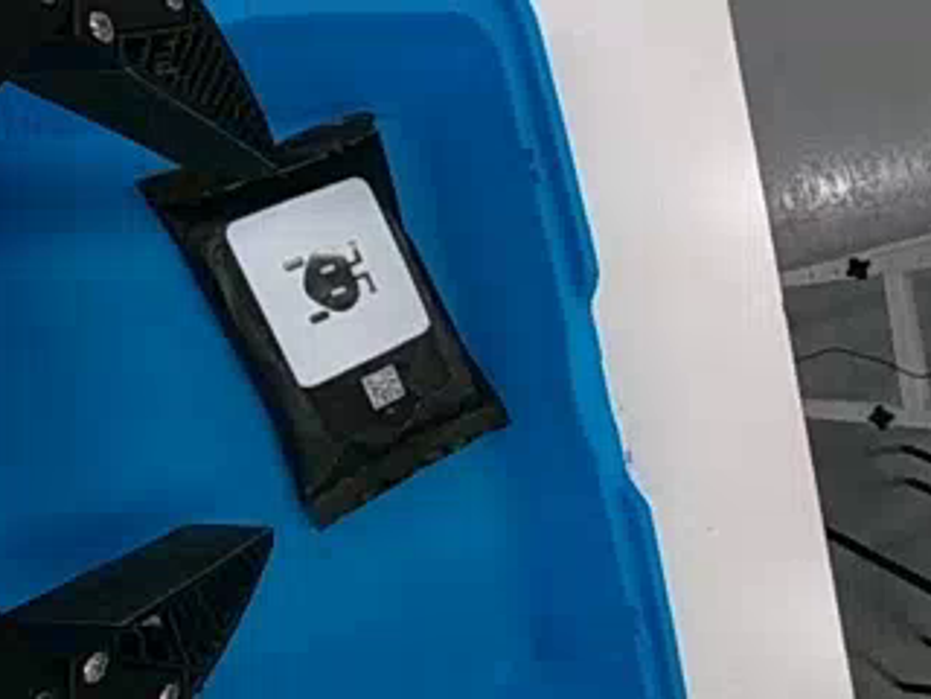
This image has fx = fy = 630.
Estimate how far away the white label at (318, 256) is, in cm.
23.8
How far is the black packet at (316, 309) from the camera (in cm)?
24.1
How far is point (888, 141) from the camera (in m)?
1.715
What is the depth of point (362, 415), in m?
0.246
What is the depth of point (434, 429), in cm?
26.4
